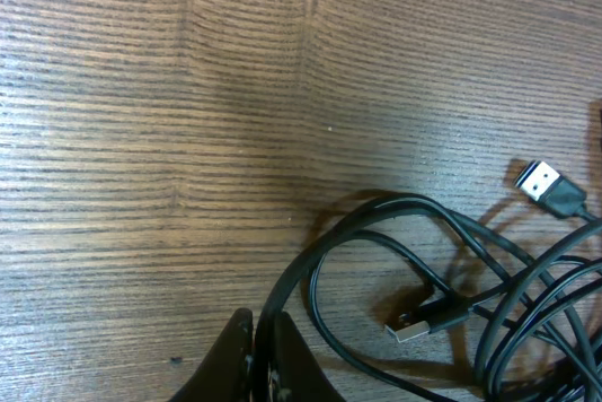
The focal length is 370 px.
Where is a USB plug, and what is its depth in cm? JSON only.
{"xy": [554, 192], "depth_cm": 15.1}
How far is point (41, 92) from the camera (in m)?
0.097
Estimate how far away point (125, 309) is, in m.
0.115
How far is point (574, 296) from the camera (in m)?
0.158
